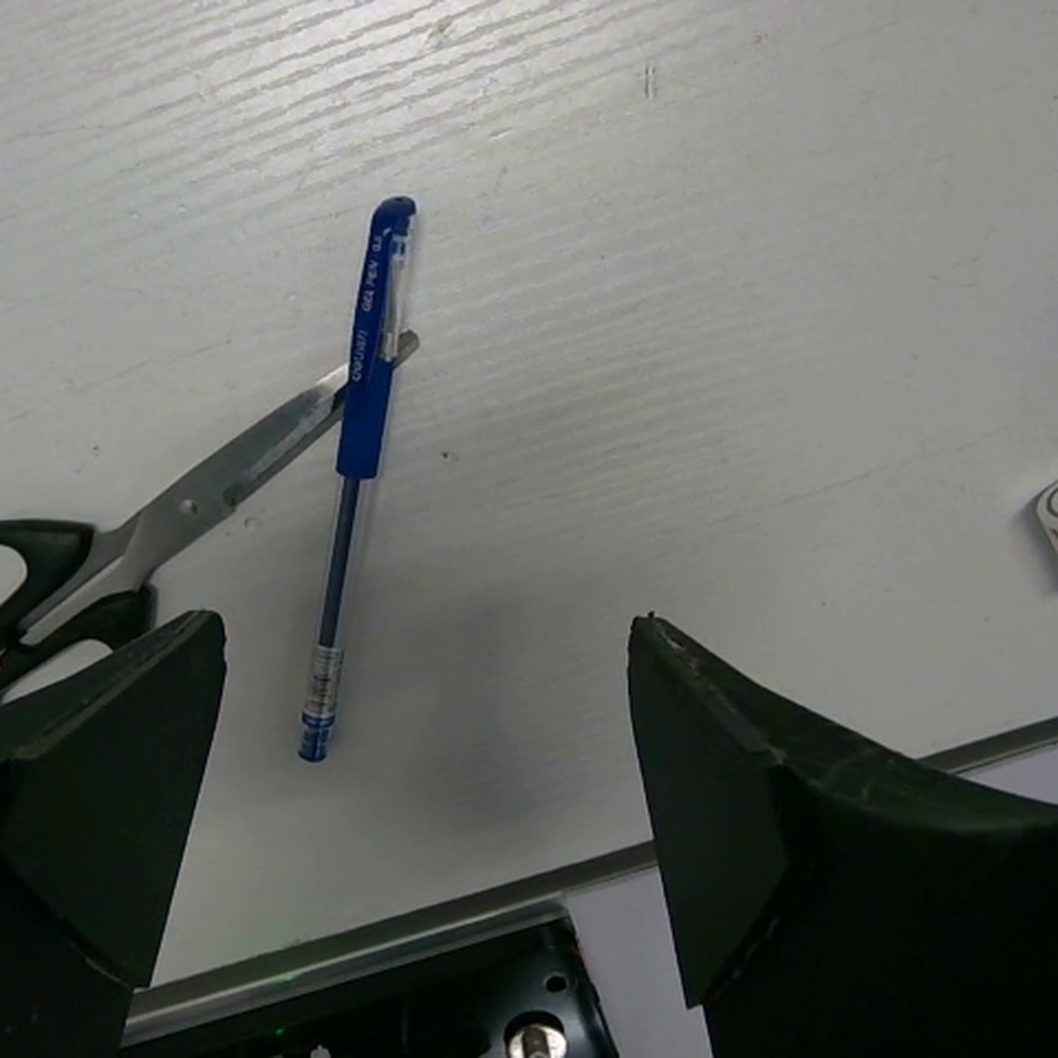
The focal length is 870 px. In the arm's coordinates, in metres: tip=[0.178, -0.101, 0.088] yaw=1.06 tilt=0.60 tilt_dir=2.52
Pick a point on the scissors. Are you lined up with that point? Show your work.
Scissors: pixel (84, 594)
Spot straight below the gripper: (411, 514)
Gap right in the picture ≈ -0.086 m
Gap up in the picture ≈ -0.020 m
Picture right, in the arm's axes = (cos(yaw), sin(yaw)) = (cos(1.06), sin(1.06)) = (0.489, 0.872)
Picture up, in the arm's axes = (-sin(yaw), cos(yaw)) = (-0.872, 0.489)
Move = gap right × picture right + gap up × picture up = -0.086 × (0.489, 0.872) + (-0.020) × (-0.872, 0.489) = (-0.025, -0.085) m
Goal = tip + move = (0.178, -0.101) + (-0.025, -0.085) = (0.153, -0.186) m
Distance to move = √((-0.025)² + (-0.085)²) = 0.089 m
Lined up (within 0.02 m)? 0.089 ≥ 0.02, so no
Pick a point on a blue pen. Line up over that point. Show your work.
Blue pen: pixel (384, 270)
Spot straight below the gripper: (411, 514)
Gap right in the picture ≈ -0.006 m
Gap up in the picture ≈ 0.061 m
Picture right, in the arm's axes = (cos(yaw), sin(yaw)) = (cos(1.06), sin(1.06)) = (0.489, 0.872)
Picture up, in the arm's axes = (-sin(yaw), cos(yaw)) = (-0.872, 0.489)
Move = gap right × picture right + gap up × picture up = -0.006 × (0.489, 0.872) + 0.061 × (-0.872, 0.489) = (-0.056, 0.025) m
Goal = tip + move = (0.178, -0.101) + (-0.056, 0.025) = (0.122, -0.076) m
Distance to move = √((-0.056)² + 0.025²) = 0.061 m
Lined up already (within 0.02 m)? 0.061 ≥ 0.02, so no
